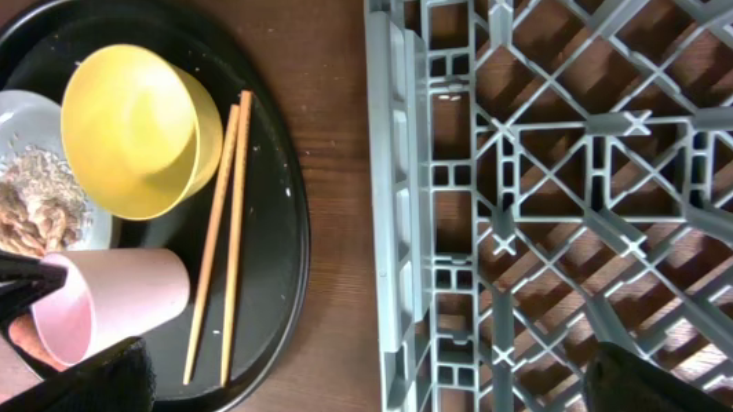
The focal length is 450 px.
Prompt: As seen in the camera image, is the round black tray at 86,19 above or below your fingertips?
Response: above

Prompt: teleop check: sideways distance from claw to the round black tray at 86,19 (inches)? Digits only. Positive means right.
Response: -9.0

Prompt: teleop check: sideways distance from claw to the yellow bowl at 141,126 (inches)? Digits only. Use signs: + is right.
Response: -7.0

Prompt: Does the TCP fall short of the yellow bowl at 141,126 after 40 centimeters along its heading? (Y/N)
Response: N

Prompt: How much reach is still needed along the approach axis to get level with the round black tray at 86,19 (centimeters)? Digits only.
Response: 31.6

